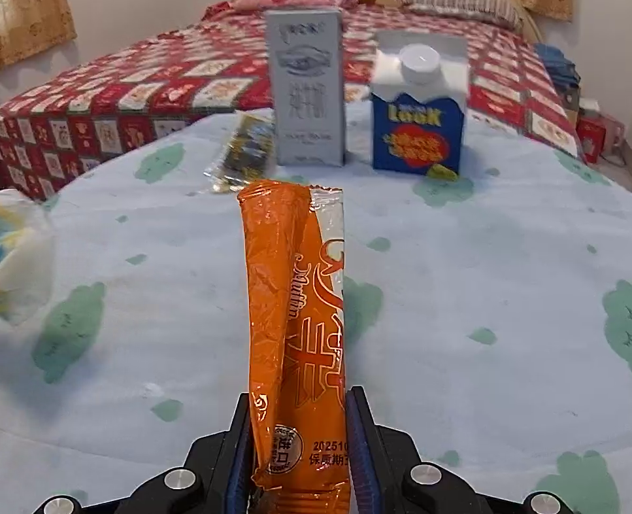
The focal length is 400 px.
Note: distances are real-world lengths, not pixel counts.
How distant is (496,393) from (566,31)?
243.0cm

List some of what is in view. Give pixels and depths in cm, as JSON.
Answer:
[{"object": "worktop", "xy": [498, 331], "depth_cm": 18.4}, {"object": "flat wrapper", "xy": [246, 154], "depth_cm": 32.0}, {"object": "orange wrapper", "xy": [295, 331], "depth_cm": 12.7}]

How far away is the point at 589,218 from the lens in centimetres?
25.1

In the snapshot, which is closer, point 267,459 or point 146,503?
point 146,503

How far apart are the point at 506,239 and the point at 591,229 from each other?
77 mm

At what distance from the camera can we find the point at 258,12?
6.110 feet

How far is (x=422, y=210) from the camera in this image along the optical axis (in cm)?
26.5

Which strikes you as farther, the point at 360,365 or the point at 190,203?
the point at 190,203

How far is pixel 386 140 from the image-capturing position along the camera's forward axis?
0.304 metres

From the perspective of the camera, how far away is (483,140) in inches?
13.87

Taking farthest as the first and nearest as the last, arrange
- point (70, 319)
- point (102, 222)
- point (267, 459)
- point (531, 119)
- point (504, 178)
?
point (531, 119)
point (504, 178)
point (102, 222)
point (70, 319)
point (267, 459)

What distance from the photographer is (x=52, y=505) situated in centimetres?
5.6

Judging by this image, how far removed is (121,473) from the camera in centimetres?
13.4

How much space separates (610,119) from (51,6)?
3209mm

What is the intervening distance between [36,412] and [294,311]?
0.143 metres

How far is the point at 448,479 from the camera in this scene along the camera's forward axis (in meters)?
0.071

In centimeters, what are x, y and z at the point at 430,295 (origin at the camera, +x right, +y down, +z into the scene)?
(6.0, 1.9, 20.6)

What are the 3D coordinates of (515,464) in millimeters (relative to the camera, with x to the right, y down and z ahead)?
(80, 79, 130)
